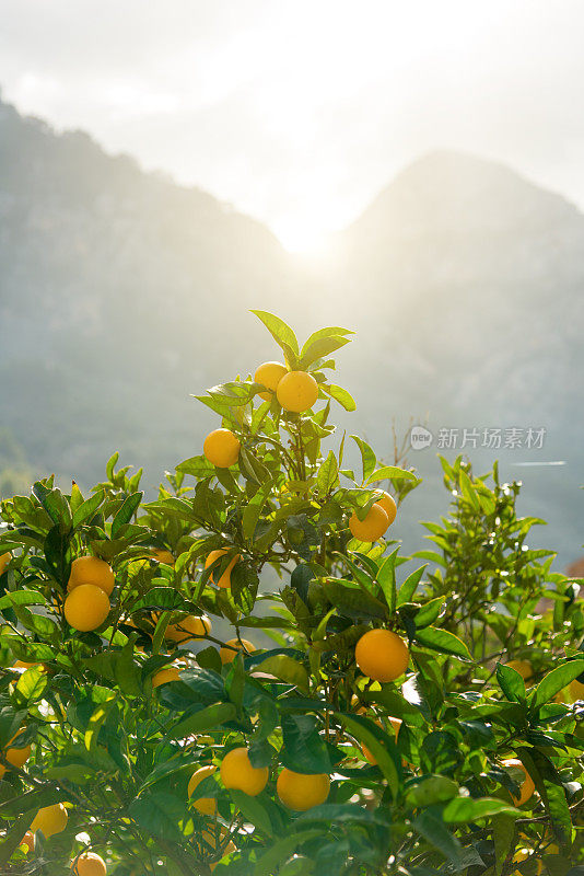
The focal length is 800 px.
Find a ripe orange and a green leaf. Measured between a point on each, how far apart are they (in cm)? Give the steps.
Ripe orange: at (382, 655), depth ≈ 105.2 cm
Green leaf: at (376, 747), depth ≈ 90.4 cm
Difference in the image plane ≈ 6.8 cm
Depth difference = 105.2 − 90.4 = 14.8 cm
Total distance = √(difference in the image plane² + depth difference²) = √(6.8² + 14.8²) = 16.3 cm
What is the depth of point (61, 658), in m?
1.216
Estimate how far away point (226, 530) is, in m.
1.336
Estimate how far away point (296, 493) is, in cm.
127.8
